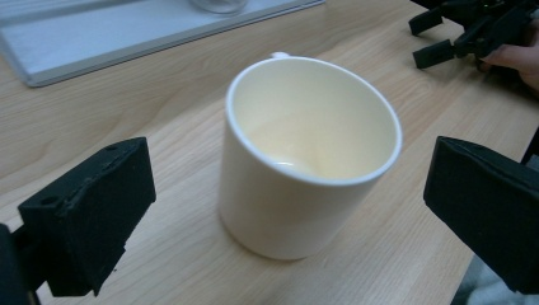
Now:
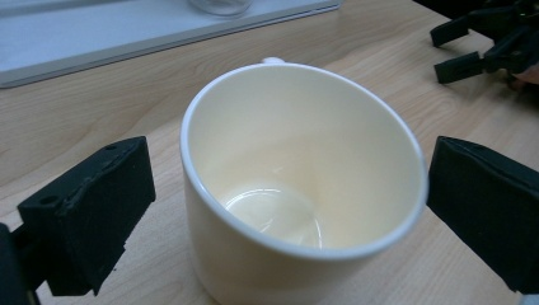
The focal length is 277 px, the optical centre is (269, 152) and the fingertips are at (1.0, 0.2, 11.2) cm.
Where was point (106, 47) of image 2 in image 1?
[123, 47]
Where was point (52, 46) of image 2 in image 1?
[75, 48]
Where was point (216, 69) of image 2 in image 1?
[221, 62]
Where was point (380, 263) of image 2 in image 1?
[371, 217]
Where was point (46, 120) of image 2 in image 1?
[80, 113]
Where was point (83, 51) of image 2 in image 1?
[103, 51]
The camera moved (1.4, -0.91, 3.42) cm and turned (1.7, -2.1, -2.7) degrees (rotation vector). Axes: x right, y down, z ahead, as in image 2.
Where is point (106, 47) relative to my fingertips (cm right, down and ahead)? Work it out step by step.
Same point in image 1: (123, 47)
Lens distortion: small
With the camera's turn undone = (123, 47) rotated by (-1.7, 2.1, 2.7) degrees = (142, 52)
Disparity in x = 142 - 106 = 36 px
Pixels from centre = 142 - 269 = -127 px
Depth = (focal length · move right - pixels from centre · move ahead) / disparity = (277 · 1.4 - (-127) · 3.42) / 36 = (387.8 - (-434.34)) / 36 = 822.14 / 36 = 22.8 cm
Right of the camera ≈ -13.6 cm
Down from the camera ≈ -8.8 cm
Offset = (right, down, depth) - fingertips = (-13.6, -8.8, 22.8) - (1.0, 0.2, 11.2) = (-14.6, -9.0, 11.6) cm
Would the fingertips close on that exact spot? no
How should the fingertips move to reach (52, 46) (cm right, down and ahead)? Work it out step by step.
Same point in image 1: (75, 48)
Lens distortion: small
With the camera's turn undone = (75, 48) rotated by (-1.7, 2.1, 2.7) degrees = (96, 51)
Disparity in x = 96 - 52 = 44 px
Pixels from centre = 96 - 269 = -173 px
Depth = (focal length · move right - pixels from centre · move ahead) / disparity = (277 · 1.4 - (-173) · 3.42) / 44 = (387.8 - (-591.66)) / 44 = 979.46 / 44 = 22.3 cm
Right of the camera ≈ -17.7 cm
Down from the camera ≈ -8.7 cm
Offset = (right, down, depth) - fingertips = (-17.7, -8.7, 22.3) - (1.0, 0.2, 11.2) = (-18.7, -8.9, 11.1) cm
Would the fingertips close on that exact spot? no
